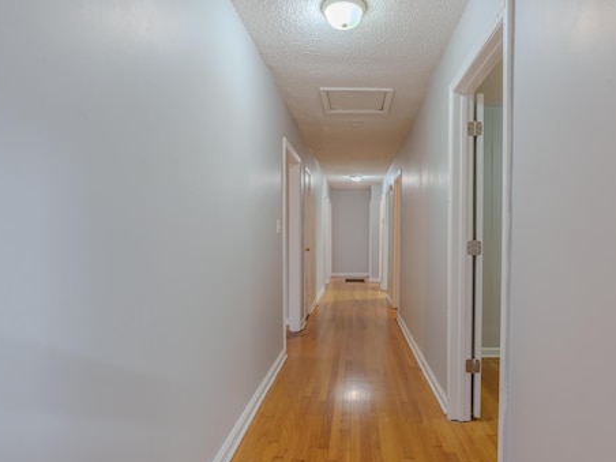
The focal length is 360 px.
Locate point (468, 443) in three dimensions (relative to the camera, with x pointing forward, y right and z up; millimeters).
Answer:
(1854, 871, -1150)

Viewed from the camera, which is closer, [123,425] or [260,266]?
[123,425]

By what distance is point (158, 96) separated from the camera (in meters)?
1.28

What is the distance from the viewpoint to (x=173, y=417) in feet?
4.44

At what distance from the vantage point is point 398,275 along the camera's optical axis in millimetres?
4848

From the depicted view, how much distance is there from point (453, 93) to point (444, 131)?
295 mm

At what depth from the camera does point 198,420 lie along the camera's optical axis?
1.54 m

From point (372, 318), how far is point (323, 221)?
261 cm

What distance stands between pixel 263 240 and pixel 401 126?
2.22 metres

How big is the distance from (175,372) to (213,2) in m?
1.58

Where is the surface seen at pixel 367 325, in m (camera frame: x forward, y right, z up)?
(4.52, 0.77, -1.19)

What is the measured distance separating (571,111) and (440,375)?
1932 millimetres

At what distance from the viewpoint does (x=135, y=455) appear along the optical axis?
3.72ft

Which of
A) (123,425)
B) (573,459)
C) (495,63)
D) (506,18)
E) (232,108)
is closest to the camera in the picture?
(573,459)

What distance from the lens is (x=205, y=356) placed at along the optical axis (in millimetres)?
1613

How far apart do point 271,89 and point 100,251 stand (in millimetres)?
2175

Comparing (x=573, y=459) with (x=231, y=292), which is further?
(x=231, y=292)

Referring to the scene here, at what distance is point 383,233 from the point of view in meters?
7.22

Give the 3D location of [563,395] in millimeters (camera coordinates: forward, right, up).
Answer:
(934, 721, -465)

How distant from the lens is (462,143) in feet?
6.69

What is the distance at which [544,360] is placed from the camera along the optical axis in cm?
105

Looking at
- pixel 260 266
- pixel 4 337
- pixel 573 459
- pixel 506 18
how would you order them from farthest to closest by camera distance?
pixel 260 266, pixel 506 18, pixel 573 459, pixel 4 337

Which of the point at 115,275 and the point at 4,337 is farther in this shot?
the point at 115,275
